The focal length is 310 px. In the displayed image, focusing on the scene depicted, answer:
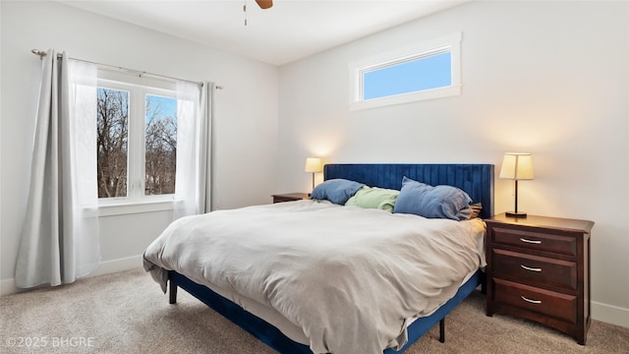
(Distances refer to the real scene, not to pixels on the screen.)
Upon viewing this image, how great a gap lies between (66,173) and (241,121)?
216cm

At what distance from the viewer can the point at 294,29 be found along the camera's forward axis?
143 inches

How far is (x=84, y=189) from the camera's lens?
3084mm

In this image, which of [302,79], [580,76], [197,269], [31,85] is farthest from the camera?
[302,79]

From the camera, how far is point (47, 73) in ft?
9.24

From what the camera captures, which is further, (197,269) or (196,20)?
(196,20)

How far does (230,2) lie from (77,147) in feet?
6.79

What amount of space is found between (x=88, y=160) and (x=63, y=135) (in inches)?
12.5

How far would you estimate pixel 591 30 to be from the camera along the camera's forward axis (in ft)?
7.79

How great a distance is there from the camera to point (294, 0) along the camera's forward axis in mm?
2975

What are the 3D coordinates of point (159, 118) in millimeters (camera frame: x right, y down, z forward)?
(-1876, -709, 3754)

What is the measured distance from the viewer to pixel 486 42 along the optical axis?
9.45 ft

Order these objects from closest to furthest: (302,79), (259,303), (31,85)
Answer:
(259,303)
(31,85)
(302,79)

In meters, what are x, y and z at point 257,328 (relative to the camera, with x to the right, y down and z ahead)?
(-0.32, 0.83, 1.70)

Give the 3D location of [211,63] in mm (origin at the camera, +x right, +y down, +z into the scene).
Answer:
(-1373, -1518, 4141)

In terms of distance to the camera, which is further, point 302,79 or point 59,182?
point 302,79

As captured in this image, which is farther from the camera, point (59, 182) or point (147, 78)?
point (147, 78)

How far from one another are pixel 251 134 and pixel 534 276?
3.72 m

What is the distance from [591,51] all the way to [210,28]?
361cm

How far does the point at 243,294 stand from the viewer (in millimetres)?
1610

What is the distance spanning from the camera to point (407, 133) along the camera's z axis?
11.3 ft

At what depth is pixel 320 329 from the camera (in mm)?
1250

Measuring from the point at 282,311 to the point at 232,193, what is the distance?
3.22 meters
